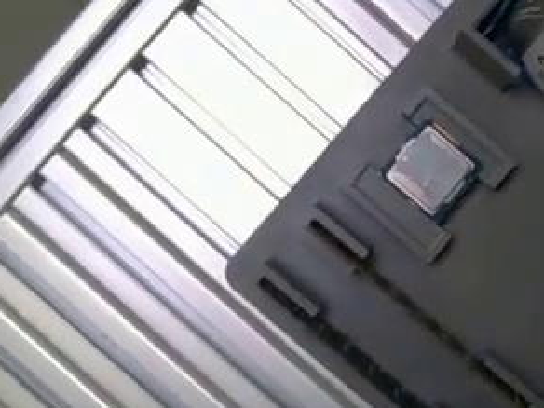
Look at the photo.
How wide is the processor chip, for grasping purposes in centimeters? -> About 3.5 centimeters
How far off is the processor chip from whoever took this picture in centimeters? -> About 35.0 centimeters
